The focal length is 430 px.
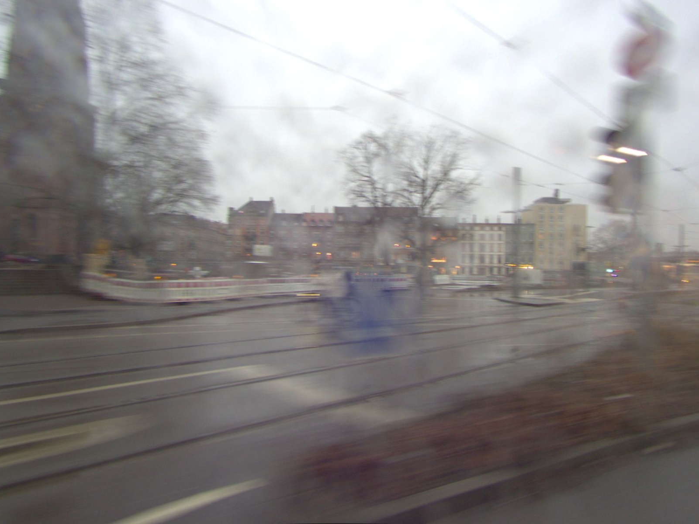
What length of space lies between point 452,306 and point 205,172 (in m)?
37.2

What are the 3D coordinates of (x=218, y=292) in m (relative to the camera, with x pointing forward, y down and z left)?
(21.67, 1.50, 6.67)

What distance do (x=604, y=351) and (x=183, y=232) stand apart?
18173 mm

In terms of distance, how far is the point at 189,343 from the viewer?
65.8ft

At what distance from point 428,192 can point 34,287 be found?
1870 inches

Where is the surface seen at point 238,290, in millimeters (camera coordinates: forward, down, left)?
(23210, 1493, 6053)

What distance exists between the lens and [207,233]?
68.0ft

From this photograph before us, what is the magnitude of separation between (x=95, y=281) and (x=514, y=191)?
23.2 metres

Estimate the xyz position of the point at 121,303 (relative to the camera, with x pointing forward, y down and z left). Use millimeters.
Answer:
(21502, 2002, 11537)

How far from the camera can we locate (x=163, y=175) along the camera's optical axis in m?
35.4

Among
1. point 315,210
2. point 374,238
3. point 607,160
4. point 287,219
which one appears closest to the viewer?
point 374,238

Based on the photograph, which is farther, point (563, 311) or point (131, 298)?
point (131, 298)

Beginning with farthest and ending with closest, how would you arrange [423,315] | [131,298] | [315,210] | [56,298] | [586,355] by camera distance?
[315,210]
[131,298]
[56,298]
[586,355]
[423,315]

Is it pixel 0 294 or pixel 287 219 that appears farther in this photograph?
pixel 287 219

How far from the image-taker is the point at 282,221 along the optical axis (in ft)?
83.7

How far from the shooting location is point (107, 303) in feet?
70.0

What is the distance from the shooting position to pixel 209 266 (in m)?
20.8

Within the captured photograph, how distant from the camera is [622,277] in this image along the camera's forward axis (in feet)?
59.8

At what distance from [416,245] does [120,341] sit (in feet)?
72.3

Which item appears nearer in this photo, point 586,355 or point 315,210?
point 586,355

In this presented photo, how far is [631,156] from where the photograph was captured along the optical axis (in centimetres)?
559

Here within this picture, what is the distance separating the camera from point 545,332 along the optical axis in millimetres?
4486

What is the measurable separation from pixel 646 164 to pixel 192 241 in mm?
18732
